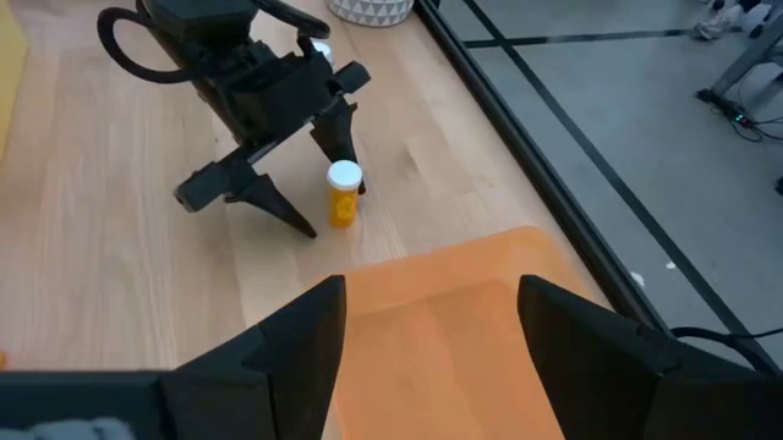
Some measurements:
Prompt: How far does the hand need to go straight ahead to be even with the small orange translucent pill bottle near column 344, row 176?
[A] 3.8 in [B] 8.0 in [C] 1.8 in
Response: [B] 8.0 in

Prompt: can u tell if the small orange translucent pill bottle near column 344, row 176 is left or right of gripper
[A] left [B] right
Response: [A] left

